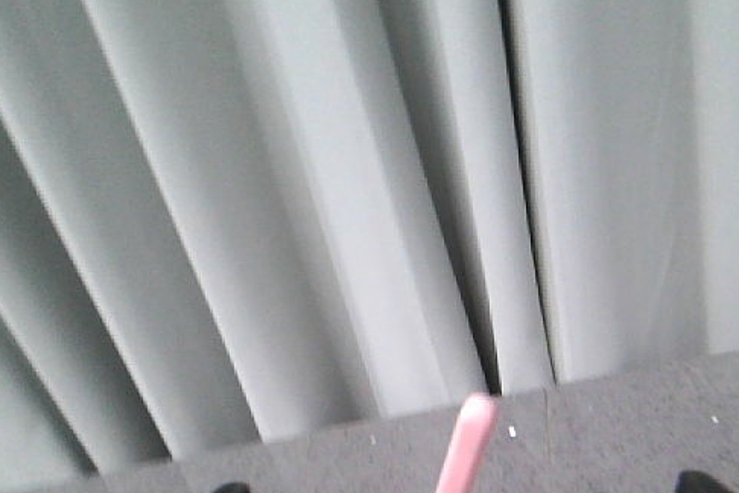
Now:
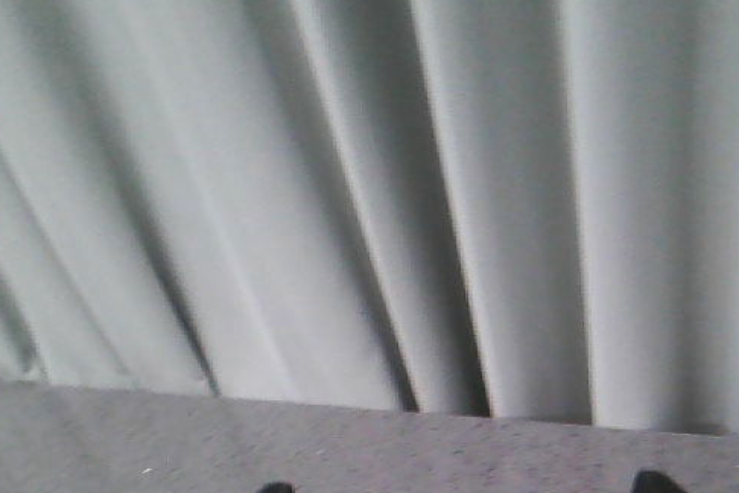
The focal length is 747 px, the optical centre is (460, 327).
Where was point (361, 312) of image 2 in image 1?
[19, 387]
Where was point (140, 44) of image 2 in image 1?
out of view
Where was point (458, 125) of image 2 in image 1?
[67, 194]
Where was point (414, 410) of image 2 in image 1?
[95, 474]
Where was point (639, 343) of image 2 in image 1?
[276, 361]
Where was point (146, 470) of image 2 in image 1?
out of view
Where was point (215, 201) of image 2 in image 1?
out of view
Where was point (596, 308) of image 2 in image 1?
[229, 336]
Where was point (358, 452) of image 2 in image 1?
out of view
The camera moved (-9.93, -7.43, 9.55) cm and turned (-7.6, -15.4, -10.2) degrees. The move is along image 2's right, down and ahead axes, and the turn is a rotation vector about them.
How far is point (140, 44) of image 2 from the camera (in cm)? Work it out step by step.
Same point in image 1: out of view, so can't triangulate
Depth ≈ 51.4 cm
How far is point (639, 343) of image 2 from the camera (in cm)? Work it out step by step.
Same point in image 1: (276, 361)
Lens distortion: small
Without the rotation = (276, 361) rotated by (7.6, 15.4, 10.2) degrees = (485, 247)
Shift in x = 485 − 639 = -154 px
Pixels from centre = 485 − 460 = 25 px
Depth = (focal length × move right − pixels from centre × move ahead) ÷ shift = (747 × (-9.93) − 25 × 9.55) ÷ (-154) = (-7417.71 − 238.75) ÷ (-154) = -7656.46 ÷ (-154) = 49.7 cm
